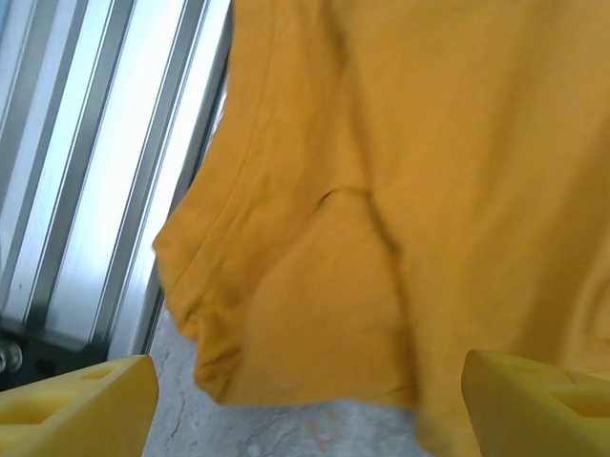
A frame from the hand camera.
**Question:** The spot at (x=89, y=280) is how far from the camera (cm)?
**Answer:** 15.5 cm.

